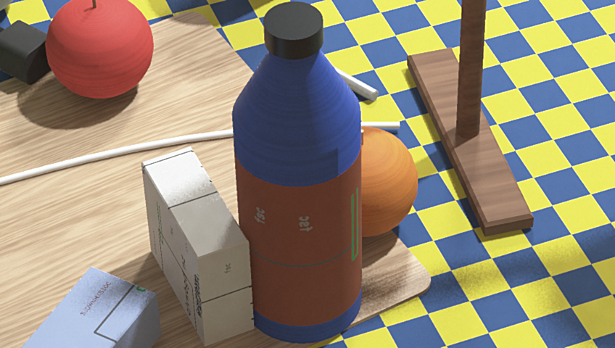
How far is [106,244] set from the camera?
1150 millimetres

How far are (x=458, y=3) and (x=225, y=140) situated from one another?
20.2 centimetres

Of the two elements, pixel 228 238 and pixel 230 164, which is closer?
pixel 228 238

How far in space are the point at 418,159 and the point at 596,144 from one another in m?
0.111

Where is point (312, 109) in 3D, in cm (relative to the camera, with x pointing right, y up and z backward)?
(0.2, 3.2, -98.5)

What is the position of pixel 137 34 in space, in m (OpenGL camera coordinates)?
(-0.106, 0.087, -1.210)

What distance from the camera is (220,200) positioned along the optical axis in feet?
3.513

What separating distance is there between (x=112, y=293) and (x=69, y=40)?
0.200 metres

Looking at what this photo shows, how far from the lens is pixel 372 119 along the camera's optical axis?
1.226m

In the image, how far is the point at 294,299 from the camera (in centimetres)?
106.6

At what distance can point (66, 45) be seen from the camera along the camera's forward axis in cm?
120.2

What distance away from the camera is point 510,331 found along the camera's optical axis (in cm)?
109.8

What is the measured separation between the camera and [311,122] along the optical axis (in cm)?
98.6

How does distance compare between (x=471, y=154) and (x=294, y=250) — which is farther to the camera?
(x=471, y=154)

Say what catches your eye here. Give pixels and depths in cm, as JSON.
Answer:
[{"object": "box", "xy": [199, 246], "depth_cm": 104.6}]

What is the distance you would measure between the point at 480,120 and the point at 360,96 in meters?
0.083

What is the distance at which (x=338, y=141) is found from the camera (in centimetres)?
99.6
